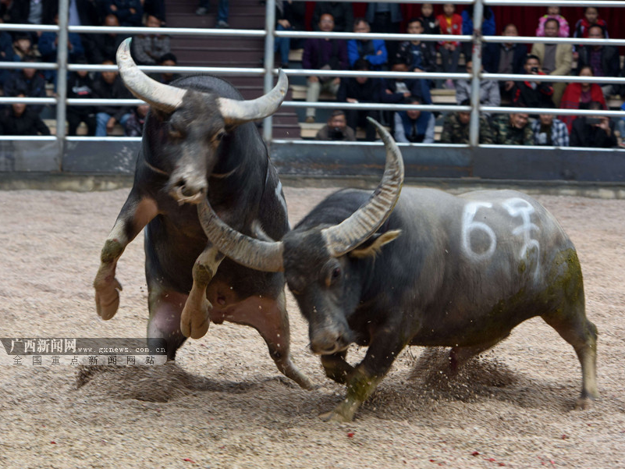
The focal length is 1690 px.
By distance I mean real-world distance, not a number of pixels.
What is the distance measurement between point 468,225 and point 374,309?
80cm

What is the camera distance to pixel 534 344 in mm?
11013

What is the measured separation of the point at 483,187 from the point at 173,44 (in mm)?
5705

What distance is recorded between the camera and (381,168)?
61.6 ft

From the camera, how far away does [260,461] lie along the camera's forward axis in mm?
6618

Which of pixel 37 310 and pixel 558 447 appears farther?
pixel 37 310

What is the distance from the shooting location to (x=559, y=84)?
2029 cm

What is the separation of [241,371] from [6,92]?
1001cm

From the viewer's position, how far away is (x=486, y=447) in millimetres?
7104

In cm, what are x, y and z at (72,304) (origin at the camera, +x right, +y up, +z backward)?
(-169, -49, -1185)

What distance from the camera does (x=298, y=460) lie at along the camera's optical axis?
21.8 ft

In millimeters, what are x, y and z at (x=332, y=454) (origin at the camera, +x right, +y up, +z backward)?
(82, -885, -6789)

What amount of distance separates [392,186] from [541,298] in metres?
1.52

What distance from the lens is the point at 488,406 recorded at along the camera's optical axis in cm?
829

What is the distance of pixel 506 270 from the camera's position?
27.2ft

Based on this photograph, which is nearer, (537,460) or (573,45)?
(537,460)

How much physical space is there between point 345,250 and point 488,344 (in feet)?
6.09

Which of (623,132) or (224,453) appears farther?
(623,132)

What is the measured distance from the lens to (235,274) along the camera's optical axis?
28.8 feet

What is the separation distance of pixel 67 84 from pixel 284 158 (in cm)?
257

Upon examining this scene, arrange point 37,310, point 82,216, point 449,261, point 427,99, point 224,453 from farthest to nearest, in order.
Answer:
point 427,99 > point 82,216 > point 37,310 > point 449,261 > point 224,453

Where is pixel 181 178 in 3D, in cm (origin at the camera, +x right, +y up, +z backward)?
(-57, 24, -731)

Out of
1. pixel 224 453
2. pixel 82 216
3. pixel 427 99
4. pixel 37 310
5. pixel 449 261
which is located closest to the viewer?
pixel 224 453
